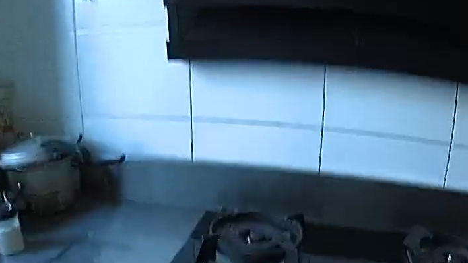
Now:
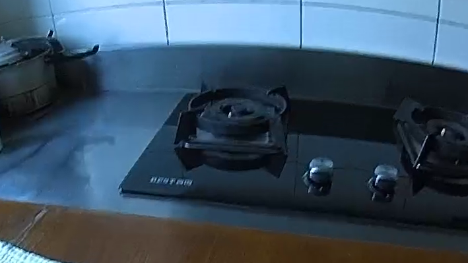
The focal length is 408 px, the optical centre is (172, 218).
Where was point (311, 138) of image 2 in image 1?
[324, 261]
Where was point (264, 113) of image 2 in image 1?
[281, 241]
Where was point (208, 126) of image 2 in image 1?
[227, 252]
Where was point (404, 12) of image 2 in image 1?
[419, 137]
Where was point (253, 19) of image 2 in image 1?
[276, 142]
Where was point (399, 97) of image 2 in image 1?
[409, 222]
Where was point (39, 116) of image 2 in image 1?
[61, 218]
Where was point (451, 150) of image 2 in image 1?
out of view
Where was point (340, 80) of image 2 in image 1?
[355, 205]
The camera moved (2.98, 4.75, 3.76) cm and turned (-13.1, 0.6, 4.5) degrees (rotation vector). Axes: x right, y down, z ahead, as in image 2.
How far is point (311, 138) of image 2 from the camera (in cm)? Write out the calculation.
Same point in image 1: (324, 261)
Lens distortion: too large to triangulate
Depth by eye ≈ 74.2 cm
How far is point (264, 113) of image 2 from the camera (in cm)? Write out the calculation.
Same point in image 1: (281, 241)
Lens distortion: too large to triangulate
Depth by eye ≈ 72.9 cm
